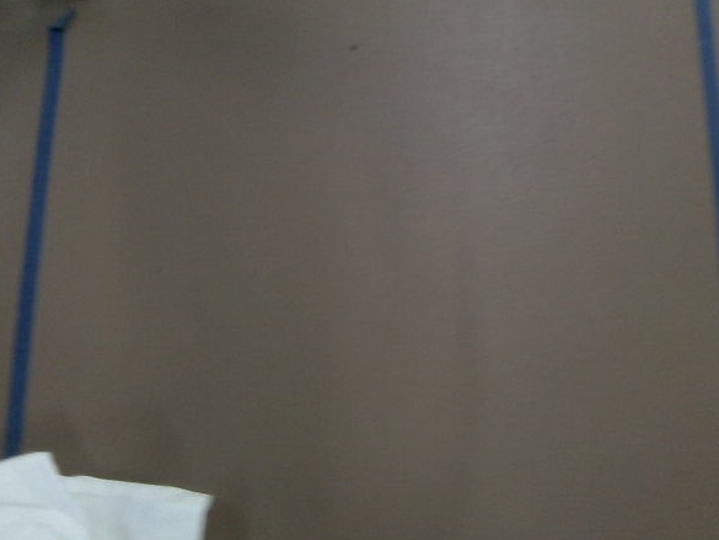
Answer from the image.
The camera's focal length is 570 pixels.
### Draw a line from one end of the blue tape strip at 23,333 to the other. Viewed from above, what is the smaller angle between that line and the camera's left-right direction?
approximately 89°

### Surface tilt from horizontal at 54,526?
approximately 1°

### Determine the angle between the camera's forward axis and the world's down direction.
approximately 12°

